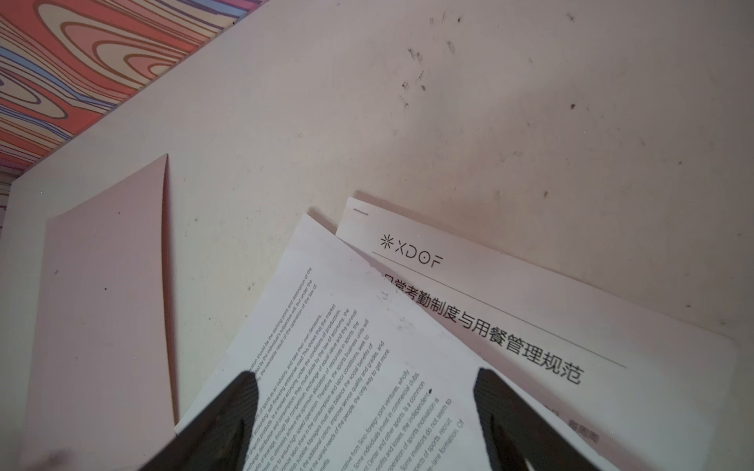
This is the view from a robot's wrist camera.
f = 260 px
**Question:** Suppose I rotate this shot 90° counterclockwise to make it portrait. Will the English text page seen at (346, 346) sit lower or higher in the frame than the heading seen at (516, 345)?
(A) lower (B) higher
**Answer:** (A) lower

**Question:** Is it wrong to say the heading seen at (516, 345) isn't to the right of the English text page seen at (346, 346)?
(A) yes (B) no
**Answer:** (A) yes

